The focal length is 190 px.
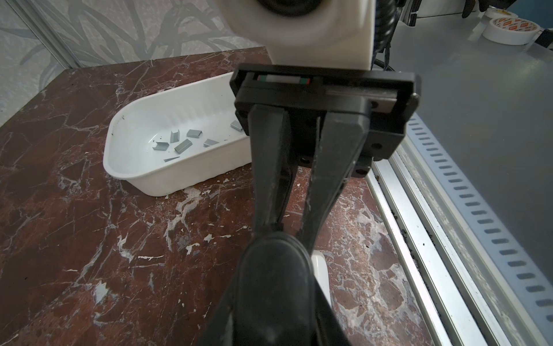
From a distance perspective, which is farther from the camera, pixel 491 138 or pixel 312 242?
pixel 491 138

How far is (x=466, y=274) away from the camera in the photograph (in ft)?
0.666

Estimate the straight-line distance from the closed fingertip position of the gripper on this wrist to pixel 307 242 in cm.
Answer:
2.6

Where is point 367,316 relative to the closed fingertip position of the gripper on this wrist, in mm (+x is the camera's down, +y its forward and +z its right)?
(80, 94, 89)

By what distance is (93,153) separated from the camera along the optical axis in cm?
34.7

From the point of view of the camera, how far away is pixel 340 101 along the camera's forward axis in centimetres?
9.4

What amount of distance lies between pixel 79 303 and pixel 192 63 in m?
0.518

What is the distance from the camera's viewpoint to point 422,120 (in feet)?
1.102

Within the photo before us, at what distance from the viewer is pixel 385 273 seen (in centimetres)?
20.8

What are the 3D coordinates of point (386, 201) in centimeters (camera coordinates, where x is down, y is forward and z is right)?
(3.7, 25.8, 14.7)

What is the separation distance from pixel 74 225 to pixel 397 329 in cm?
40.7

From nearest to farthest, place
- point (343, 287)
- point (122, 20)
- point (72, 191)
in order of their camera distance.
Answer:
1. point (343, 287)
2. point (72, 191)
3. point (122, 20)

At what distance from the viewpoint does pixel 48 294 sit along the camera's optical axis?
219 mm

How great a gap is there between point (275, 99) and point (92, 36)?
789 mm

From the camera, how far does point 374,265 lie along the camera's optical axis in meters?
0.214

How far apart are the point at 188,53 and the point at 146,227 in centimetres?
57.2

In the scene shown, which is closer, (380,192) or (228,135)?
(380,192)

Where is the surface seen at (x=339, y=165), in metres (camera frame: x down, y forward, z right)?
(-0.003, 0.089, 0.029)

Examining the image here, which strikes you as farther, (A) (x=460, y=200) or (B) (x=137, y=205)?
(B) (x=137, y=205)

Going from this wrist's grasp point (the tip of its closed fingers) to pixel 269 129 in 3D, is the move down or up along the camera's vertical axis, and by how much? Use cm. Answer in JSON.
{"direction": "up", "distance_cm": 7.1}

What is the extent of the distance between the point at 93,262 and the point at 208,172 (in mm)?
167

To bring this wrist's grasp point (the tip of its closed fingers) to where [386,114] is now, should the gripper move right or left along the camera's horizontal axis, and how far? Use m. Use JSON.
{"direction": "right", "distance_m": 0.060}

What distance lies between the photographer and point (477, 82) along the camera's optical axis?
1.262 feet

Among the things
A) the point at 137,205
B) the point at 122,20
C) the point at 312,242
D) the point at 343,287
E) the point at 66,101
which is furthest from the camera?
the point at 122,20

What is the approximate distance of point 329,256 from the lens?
22.2 cm

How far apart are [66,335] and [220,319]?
25.7 cm

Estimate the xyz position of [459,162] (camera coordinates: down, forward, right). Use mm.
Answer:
(-13, 281, 267)
